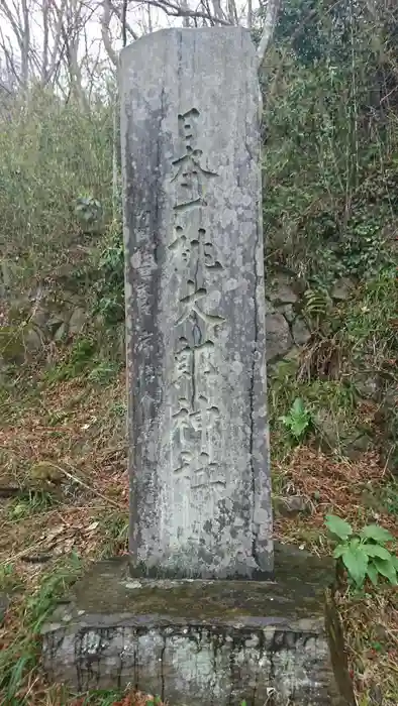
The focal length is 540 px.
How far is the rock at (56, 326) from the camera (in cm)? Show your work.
Edge pixels: (59, 314), (56, 339)
Actual size ≈ 30.0 cm
Size in pixels = sqrt((59 - 56)^2 + (339 - 314)^2) = 25 px
Distance = focal length * actual size / size in pixels = 540 * 30.0 / 25 = 648.0 cm
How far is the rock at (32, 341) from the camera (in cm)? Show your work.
Edge pixels: (28, 327), (37, 351)
Actual size ≈ 29.5 cm
Size in pixels = sqrt((37 - 28)^2 + (351 - 327)^2) = 26 px
Distance = focal length * actual size / size in pixels = 540 * 29.5 / 26 = 612.7 cm
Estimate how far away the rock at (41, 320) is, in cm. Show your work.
Edge pixels: (45, 309), (37, 327)
Actual size ≈ 23.6 cm
Size in pixels = sqrt((45 - 37)^2 + (327 - 309)^2) = 20 px
Distance = focal length * actual size / size in pixels = 540 * 23.6 / 20 = 637.2 cm
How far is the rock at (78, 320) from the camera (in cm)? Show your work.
Edge pixels: (82, 308), (71, 333)
Actual size ≈ 32.1 cm
Size in pixels = sqrt((82 - 71)^2 + (333 - 308)^2) = 27 px
Distance = focal length * actual size / size in pixels = 540 * 32.1 / 27 = 642.0 cm
